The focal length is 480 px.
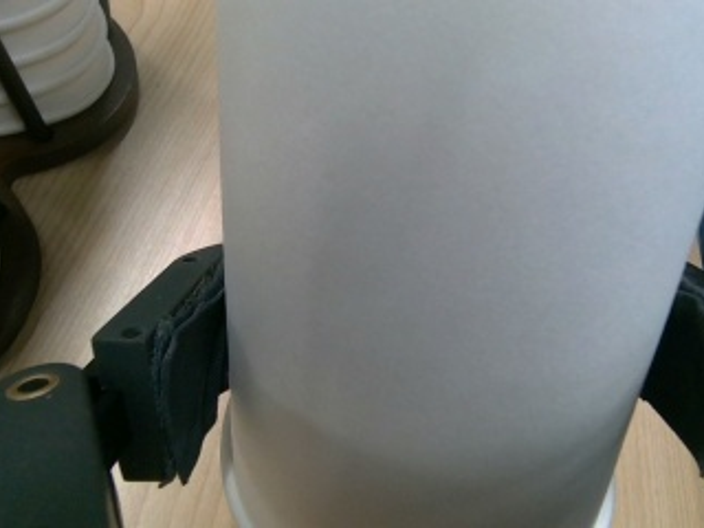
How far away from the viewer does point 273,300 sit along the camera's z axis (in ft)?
0.204

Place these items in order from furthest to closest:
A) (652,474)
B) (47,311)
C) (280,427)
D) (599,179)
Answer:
(652,474), (47,311), (280,427), (599,179)

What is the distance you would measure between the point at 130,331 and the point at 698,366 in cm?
8.3

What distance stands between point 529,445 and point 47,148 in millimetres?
203

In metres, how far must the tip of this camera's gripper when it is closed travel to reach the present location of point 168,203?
0.133

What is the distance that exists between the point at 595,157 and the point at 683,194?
15mm

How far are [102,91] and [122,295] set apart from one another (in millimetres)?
90

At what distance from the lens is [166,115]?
0.736ft

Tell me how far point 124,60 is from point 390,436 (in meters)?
0.222

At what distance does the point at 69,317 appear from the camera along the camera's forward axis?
0.569 feet

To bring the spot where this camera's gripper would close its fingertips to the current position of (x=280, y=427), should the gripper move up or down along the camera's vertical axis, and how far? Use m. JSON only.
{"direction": "down", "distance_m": 0.022}

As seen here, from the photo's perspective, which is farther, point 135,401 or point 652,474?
point 652,474

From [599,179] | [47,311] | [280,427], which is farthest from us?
[47,311]

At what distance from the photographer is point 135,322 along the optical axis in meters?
0.069

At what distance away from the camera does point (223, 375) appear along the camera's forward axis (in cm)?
8.4

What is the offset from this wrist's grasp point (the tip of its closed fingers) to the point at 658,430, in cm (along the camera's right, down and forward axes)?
(12.4, 7.3, 9.8)

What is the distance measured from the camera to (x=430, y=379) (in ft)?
0.187

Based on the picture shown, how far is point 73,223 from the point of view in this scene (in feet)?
0.623

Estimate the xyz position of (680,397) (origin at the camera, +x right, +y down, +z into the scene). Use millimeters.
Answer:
(51, 21, 72)

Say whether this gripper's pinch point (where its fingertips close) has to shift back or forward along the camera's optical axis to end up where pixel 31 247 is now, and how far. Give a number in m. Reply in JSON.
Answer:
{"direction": "forward", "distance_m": 0.063}

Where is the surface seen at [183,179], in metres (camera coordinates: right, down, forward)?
(-0.073, -0.037, 0.210)

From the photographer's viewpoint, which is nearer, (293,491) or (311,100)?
(311,100)

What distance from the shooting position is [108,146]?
0.209m

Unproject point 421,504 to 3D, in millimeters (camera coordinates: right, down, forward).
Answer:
(10, 33, 66)

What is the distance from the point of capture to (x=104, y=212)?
19.5 cm

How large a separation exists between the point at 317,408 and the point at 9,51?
170 mm

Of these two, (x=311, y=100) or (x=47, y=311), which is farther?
(x=47, y=311)
